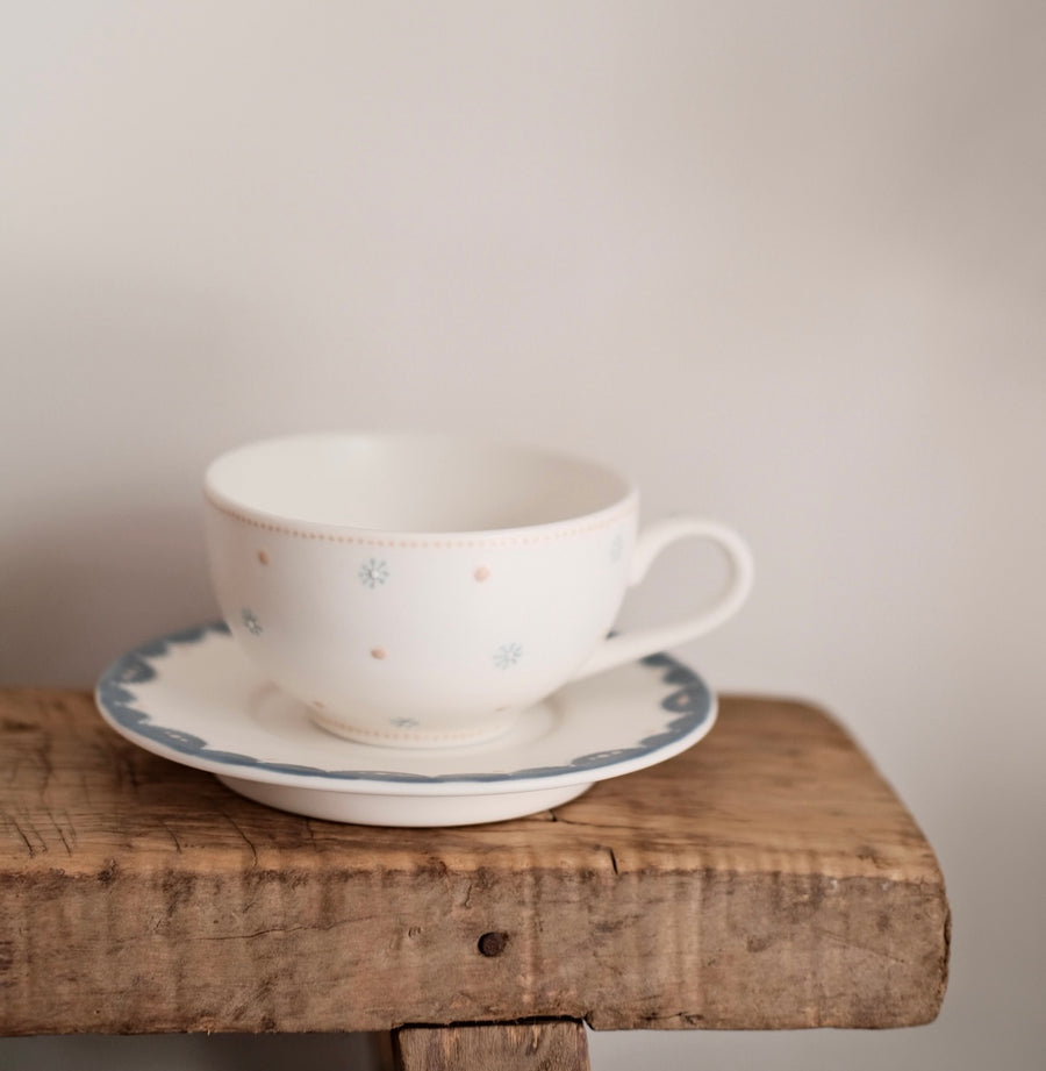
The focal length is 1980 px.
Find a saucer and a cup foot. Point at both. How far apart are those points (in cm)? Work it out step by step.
Saucer: at (393, 782), depth ~ 46.8 cm
Cup foot: at (414, 733), depth ~ 50.3 cm
Gap in the image plane ~ 0.9 cm
Depth gap = 50.3 - 46.8 = 3.5 cm
Distance = sqrt(gap in the image plane**2 + depth gap**2) = sqrt(0.9**2 + 3.5**2) = 3.6 cm
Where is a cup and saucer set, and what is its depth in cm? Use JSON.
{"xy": [421, 634], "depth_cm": 47.4}
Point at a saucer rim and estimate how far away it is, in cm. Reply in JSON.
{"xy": [392, 779], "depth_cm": 47.0}
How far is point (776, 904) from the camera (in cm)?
47.6
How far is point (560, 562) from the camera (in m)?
0.48
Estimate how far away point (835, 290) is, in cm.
61.7
